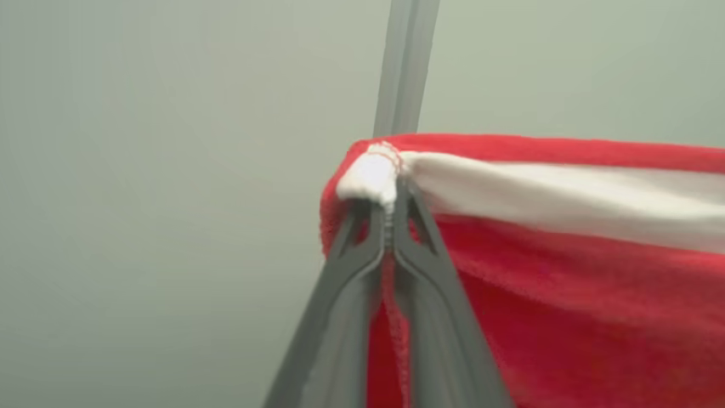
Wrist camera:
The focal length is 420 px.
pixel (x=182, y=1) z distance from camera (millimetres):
437
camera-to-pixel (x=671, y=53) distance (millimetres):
761
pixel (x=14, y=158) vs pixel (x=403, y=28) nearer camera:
pixel (x=14, y=158)
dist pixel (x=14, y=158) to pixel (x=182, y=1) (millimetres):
246
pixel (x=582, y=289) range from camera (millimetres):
128
